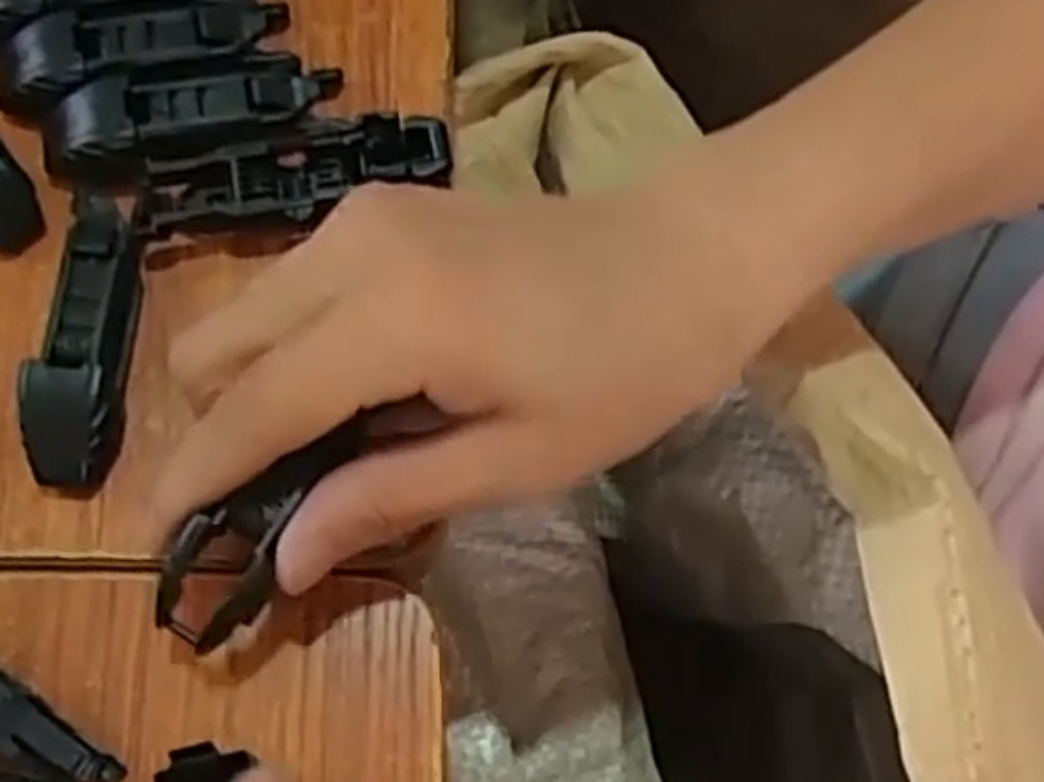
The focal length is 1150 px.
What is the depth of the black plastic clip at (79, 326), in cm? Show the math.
Opposite edges: (98, 196), (59, 490)
Actual size ~ 6.7 cm
Size in the image = sqrt((98 - 59)**2 + (490 - 196)**2) = 297 px
Distance = focal length * actual size / size in the image = 1150 * 6.7 / 297 = 25.9 cm
